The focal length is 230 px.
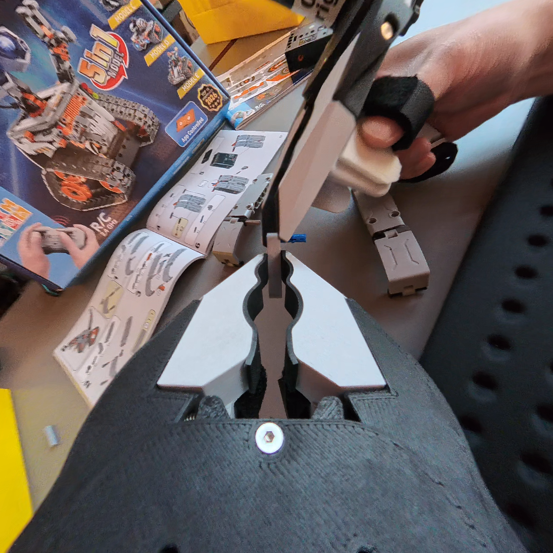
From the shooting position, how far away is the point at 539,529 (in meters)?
0.091

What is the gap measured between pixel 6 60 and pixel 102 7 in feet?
0.361

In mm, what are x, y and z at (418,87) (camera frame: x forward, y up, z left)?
(113, 92, -69)

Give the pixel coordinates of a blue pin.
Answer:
[297,238]

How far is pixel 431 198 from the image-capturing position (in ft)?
0.610

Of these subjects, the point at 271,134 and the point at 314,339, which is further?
the point at 271,134

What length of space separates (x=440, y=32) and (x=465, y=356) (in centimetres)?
17.9

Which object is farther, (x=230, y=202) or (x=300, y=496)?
(x=230, y=202)

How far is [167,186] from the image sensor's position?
0.331 m

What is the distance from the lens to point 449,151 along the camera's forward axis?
0.170 metres

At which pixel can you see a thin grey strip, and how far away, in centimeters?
(274,269), 13.4 centimeters

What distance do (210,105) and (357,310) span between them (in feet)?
1.090

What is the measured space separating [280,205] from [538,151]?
0.179m

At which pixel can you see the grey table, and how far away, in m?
(346,265), 0.189 m

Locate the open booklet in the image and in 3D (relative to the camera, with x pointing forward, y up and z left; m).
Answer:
[155,269], at (0.245, 0.007, 0.128)

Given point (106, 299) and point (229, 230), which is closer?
point (229, 230)

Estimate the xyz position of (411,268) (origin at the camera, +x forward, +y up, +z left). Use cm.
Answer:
(14.8, 0.5, -8.6)

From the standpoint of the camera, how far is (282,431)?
5.1 centimetres

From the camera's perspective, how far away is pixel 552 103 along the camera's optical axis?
16.0 cm

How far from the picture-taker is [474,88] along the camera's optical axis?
133 mm

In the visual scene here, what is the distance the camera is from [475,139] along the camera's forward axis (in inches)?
7.56
